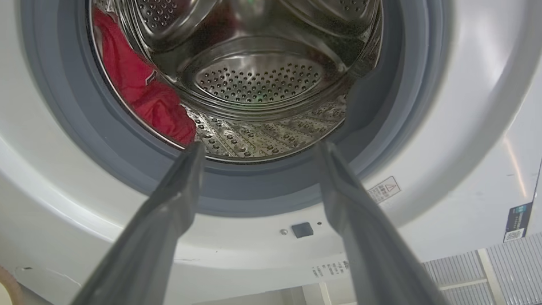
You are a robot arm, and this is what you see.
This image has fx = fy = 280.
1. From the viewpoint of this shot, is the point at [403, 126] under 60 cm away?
Yes
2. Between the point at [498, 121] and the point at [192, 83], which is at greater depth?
The point at [192, 83]
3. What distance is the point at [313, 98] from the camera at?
69.0 cm
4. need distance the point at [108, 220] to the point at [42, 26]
22.9 cm
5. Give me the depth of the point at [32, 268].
39.3 cm
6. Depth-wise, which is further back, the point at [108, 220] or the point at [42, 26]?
The point at [108, 220]
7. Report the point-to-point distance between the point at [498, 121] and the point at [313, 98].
46.6 cm
